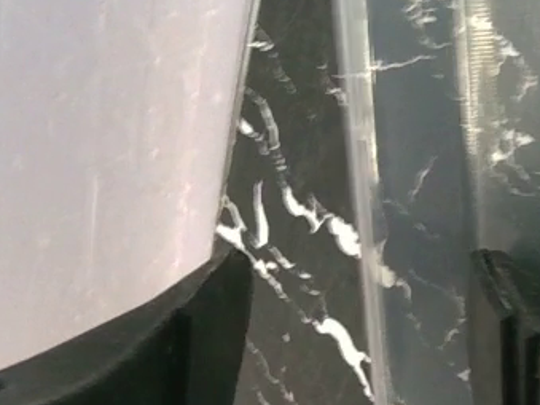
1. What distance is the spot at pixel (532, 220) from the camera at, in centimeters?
around 13.6 cm
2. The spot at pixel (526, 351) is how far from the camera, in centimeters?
around 9.4 cm
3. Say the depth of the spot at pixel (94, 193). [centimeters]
around 26.1 cm
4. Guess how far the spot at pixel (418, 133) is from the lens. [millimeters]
around 160 mm
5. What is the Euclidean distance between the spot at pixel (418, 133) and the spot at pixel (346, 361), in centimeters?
around 8.1 cm
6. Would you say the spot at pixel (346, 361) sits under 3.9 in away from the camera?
no
